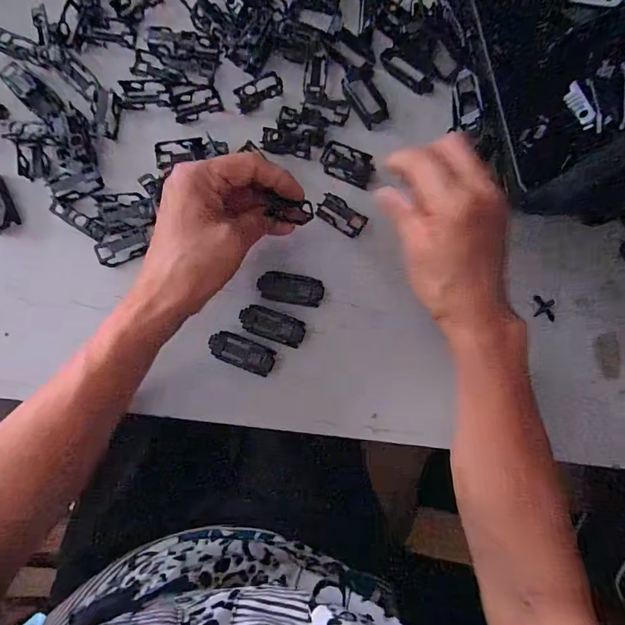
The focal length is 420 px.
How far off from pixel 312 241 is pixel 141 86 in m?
0.189

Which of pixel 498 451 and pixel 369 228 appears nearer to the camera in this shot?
pixel 498 451

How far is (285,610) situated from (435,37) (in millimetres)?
434

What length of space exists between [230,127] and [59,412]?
245mm

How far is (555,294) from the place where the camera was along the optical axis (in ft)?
1.132

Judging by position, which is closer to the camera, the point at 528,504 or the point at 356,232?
the point at 528,504

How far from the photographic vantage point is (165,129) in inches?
13.28

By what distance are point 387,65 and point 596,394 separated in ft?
1.071

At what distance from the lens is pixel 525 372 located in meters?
0.278

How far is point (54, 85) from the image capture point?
13.09 inches

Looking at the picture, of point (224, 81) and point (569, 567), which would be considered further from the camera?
point (224, 81)

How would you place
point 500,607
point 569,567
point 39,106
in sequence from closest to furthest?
point 569,567, point 500,607, point 39,106

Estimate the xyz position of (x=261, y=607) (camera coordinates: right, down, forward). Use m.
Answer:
(-0.029, 0.171, 0.241)

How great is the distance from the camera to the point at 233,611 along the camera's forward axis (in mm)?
235

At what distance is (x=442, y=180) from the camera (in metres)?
0.249

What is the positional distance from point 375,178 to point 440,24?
0.145 meters

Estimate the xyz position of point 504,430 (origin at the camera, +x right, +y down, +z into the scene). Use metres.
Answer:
(0.128, 0.079, 0.277)

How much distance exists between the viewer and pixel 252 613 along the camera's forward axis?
9.30 inches

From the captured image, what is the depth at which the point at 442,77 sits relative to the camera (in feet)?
1.153

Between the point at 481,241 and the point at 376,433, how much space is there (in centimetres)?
16.6

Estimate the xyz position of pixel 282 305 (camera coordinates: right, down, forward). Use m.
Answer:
(-0.025, -0.006, 0.345)

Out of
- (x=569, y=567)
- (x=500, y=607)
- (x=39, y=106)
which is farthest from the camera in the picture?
(x=39, y=106)

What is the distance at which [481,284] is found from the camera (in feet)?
0.847
